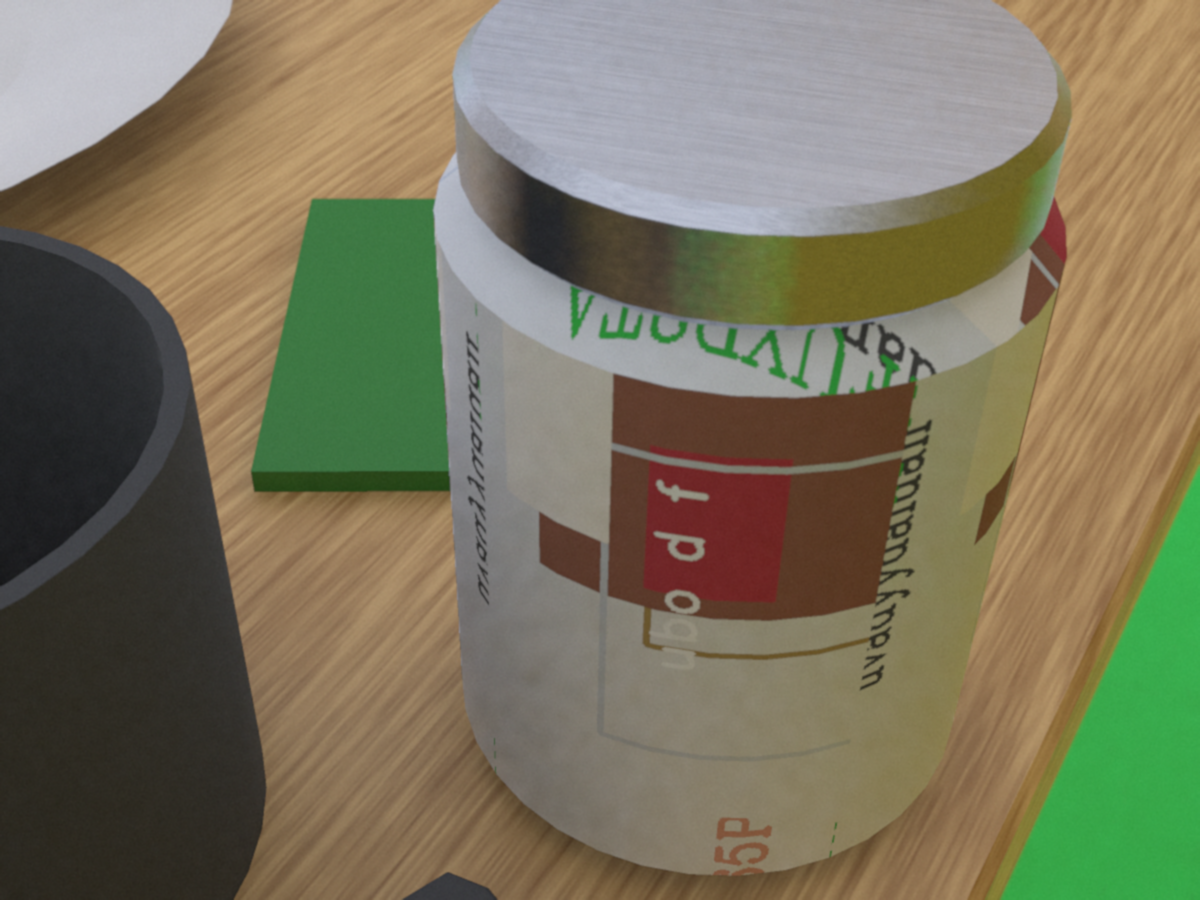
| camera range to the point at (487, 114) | 0.17m |
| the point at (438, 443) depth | 0.29m |
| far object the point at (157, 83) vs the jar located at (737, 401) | the point at (157, 83) |
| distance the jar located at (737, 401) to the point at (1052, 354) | 0.18m |
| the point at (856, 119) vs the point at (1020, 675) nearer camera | the point at (856, 119) |
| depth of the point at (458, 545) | 0.22m |
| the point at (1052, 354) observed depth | 0.33m |
